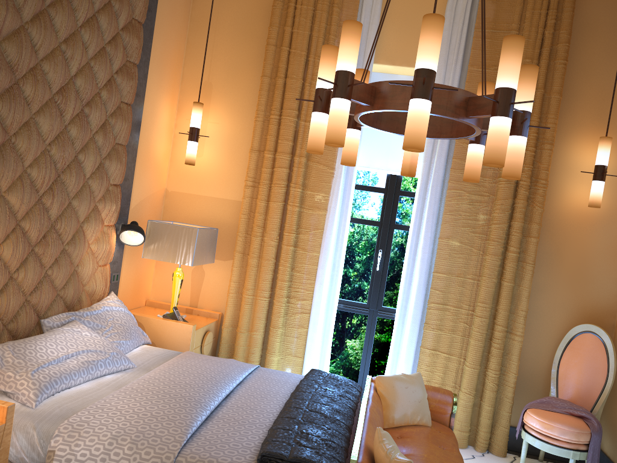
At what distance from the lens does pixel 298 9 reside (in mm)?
4405

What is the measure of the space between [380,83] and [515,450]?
3.39 m

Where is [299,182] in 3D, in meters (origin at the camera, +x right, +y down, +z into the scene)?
(-0.07, -0.50, 4.42)

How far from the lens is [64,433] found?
235cm

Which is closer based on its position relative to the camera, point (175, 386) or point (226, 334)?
point (175, 386)

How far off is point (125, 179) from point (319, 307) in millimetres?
1836

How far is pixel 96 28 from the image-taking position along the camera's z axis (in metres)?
3.30

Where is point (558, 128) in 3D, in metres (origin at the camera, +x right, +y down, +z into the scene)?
(2.00, -0.92, 4.29)

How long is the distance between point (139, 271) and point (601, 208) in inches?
151

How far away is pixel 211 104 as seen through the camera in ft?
15.6

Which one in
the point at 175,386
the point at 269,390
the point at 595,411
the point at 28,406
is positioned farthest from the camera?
the point at 595,411

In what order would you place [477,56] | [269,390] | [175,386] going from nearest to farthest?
[175,386] → [269,390] → [477,56]

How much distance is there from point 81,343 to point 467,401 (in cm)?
288

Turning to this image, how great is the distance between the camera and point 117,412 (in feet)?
8.31

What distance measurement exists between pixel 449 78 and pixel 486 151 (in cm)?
232

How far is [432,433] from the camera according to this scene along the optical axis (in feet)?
11.0

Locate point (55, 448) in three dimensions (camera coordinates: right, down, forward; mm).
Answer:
(-1087, 884, 2292)

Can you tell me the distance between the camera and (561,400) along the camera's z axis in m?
3.94

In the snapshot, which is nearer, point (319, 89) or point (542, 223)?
point (319, 89)

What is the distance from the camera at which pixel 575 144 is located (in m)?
4.26

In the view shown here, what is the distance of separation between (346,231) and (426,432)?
5.83ft

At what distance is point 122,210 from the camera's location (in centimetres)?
403

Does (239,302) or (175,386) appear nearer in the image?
(175,386)
